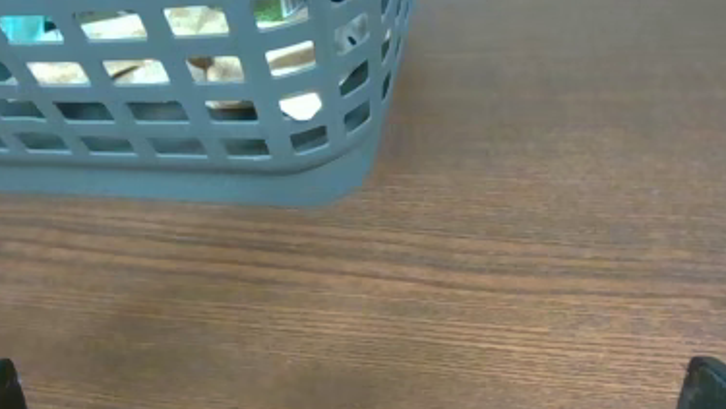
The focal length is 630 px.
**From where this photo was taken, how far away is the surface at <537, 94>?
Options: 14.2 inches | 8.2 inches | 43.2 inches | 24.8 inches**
14.2 inches

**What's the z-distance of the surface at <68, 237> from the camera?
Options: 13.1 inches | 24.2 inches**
13.1 inches

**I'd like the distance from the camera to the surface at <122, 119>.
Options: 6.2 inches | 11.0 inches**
11.0 inches

